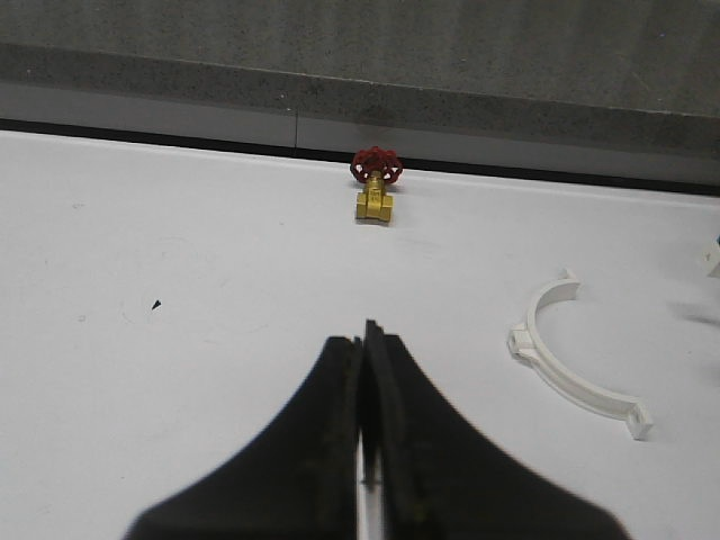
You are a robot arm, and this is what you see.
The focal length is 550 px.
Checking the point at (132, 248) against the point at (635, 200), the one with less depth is the point at (132, 248).
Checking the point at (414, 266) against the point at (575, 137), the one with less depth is the point at (414, 266).
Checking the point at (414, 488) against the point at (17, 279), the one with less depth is the point at (414, 488).
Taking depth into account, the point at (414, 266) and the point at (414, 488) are 16.7 inches apart.
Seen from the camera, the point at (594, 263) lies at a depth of 20.2 inches.
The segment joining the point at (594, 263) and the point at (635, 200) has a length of 5.4 inches.
